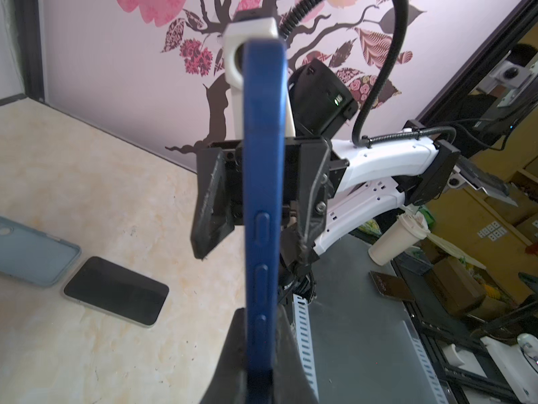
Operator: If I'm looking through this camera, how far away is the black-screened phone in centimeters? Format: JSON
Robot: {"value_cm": 37.8}
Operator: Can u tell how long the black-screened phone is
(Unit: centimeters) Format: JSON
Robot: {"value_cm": 14.8}
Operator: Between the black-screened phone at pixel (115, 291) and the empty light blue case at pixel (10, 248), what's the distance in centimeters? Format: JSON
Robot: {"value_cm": 17.1}
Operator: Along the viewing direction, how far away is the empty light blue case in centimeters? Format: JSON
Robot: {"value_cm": 35.7}
